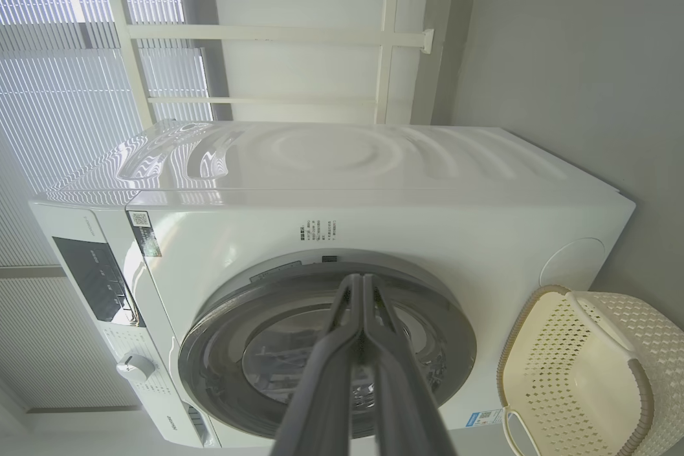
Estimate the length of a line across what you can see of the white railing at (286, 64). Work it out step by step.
Real span ≈ 97.6 cm
Endpoints: (123, 64), (391, 64)
Apparent span = 391 - 123 = 268 px
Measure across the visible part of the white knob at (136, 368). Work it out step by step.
Real span ≈ 5.6 cm
Endpoints: (123, 358), (147, 377)
Apparent span = sqrt((147 - 123)^2 + (377 - 358)^2) = 31 px
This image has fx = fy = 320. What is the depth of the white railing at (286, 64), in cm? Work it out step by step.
Distance = focal length * real span / apparent span = 320 * 97.6 / 268 = 116.5 cm
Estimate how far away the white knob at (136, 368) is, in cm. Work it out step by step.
Distance = focal length * real span / apparent span = 320 * 5.6 / 31 = 57.8 cm
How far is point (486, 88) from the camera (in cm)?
92.7
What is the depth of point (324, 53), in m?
1.21
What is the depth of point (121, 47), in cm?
108.6
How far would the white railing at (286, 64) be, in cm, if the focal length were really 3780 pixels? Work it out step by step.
Distance = focal length * real span / apparent span = 3780 * 97.6 / 268 = 1376.6 cm
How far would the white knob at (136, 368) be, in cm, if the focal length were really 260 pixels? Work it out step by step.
Distance = focal length * real span / apparent span = 260 * 5.6 / 31 = 47.0 cm
